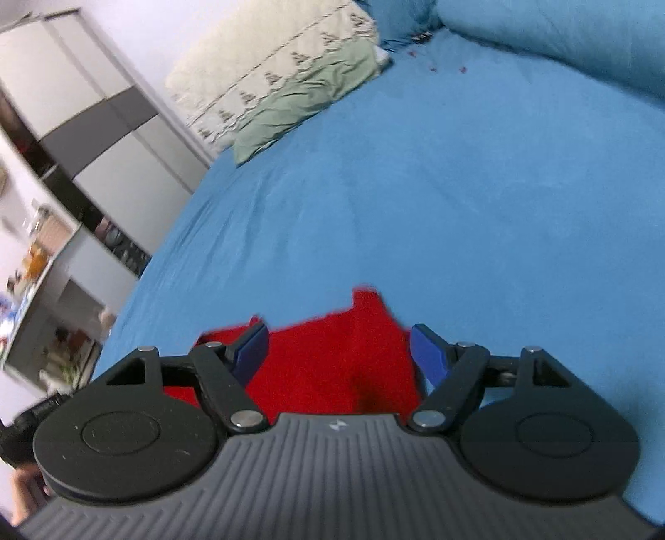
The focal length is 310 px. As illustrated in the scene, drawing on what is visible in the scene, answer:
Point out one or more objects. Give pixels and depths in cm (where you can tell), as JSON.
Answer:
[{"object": "wardrobe", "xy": [83, 104]}, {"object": "sheet", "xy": [457, 187], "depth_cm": 28.1}]

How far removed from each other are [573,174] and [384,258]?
0.19 metres

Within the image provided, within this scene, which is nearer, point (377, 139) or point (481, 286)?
point (481, 286)

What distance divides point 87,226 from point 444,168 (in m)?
1.24

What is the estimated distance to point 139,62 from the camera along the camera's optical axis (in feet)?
3.66

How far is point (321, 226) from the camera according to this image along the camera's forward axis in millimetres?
384

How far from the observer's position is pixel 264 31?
100.8 centimetres

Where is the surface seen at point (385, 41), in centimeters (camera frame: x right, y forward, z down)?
(17.3, 89.3, -80.2)

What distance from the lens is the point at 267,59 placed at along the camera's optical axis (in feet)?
3.56

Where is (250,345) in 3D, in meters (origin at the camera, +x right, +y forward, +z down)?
(-0.033, 0.110, 0.031)

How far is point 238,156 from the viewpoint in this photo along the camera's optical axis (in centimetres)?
97.6

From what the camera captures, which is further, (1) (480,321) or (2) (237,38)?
(2) (237,38)

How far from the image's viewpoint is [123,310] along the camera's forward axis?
677mm

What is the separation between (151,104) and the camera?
132.7 centimetres

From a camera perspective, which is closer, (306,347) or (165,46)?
(306,347)

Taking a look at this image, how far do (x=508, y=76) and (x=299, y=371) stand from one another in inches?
19.84

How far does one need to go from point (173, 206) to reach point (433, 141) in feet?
4.46

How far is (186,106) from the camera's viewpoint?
124.1 centimetres
